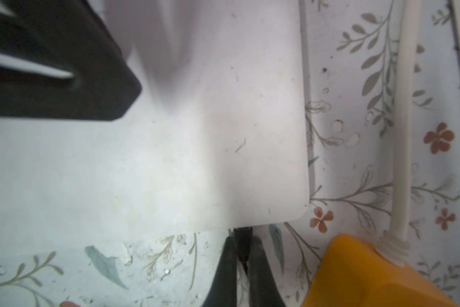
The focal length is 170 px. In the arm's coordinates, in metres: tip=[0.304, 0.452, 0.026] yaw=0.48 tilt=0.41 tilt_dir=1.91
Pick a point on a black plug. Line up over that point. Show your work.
Black plug: pixel (243, 230)
Going straight down, the gripper lands at: (243, 244)
Offset right in the image ~ 0.000 m
Offset up in the image ~ 0.009 m
Image right, in the arm's axes = (cos(yaw), sin(yaw)) = (cos(0.48), sin(0.48)) = (0.887, 0.462)
Image up, in the arm's axes = (-sin(yaw), cos(yaw)) = (-0.462, 0.887)
Move = offset right * image right + offset up * image up = 0.000 * (0.887, 0.462) + 0.009 * (-0.462, 0.887) = (-0.004, 0.008) m
New position = tip + move = (0.304, 0.452) + (-0.004, 0.008) = (0.300, 0.460) m
Distance to move = sqrt((-0.004)**2 + 0.008**2) = 0.009 m
Lined up before moving (within 0.02 m)? 0.009 < 0.02, so yes
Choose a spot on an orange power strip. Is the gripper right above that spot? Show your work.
Orange power strip: pixel (358, 274)
Going straight down, the gripper lands at: (243, 244)
Offset right in the image ~ 0.053 m
Offset up in the image ~ -0.003 m
Image right, in the arm's axes = (cos(yaw), sin(yaw)) = (cos(0.48), sin(0.48)) = (0.887, 0.462)
Image up, in the arm's axes = (-sin(yaw), cos(yaw)) = (-0.462, 0.887)
Move = offset right * image right + offset up * image up = 0.053 * (0.887, 0.462) + (-0.003) * (-0.462, 0.887) = (0.048, 0.022) m
New position = tip + move = (0.304, 0.452) + (0.048, 0.022) = (0.352, 0.474) m
Distance to move = sqrt(0.048**2 + 0.022**2) = 0.053 m
Lined up (within 0.02 m)? 0.053 >= 0.02, so no
